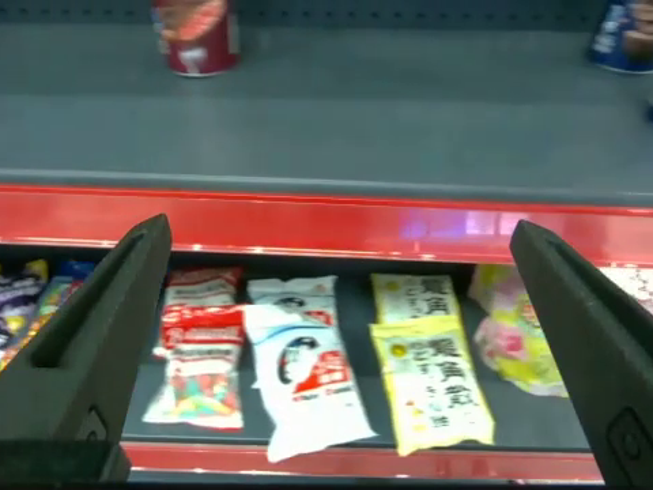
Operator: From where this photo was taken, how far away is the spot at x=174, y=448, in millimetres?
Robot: The spot at x=174, y=448 sits about 544 mm away.
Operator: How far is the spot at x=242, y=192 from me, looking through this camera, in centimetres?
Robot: Roughly 27.6 cm.
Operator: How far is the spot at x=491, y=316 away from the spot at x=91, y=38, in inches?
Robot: The distance is about 22.7 in.
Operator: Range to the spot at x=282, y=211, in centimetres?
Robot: Around 27.2 cm.
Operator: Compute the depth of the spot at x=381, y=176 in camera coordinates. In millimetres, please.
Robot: I'd estimate 282 mm.
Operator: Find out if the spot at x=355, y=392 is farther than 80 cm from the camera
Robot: No.
